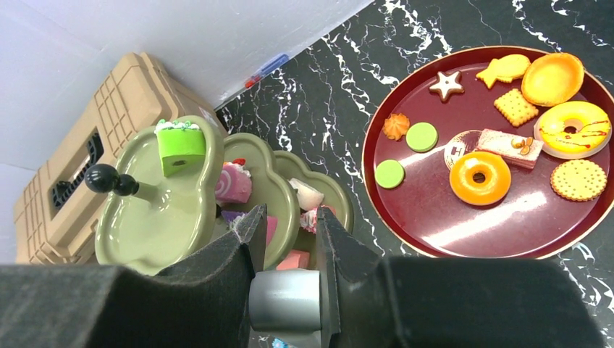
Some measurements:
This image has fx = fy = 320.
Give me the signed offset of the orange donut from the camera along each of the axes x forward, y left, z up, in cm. (39.8, -22.0, 0.2)
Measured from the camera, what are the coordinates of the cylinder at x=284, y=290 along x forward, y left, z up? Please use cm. (10.1, 0.7, -3.7)
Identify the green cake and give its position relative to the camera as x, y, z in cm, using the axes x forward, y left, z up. (31.6, 12.7, 3.2)
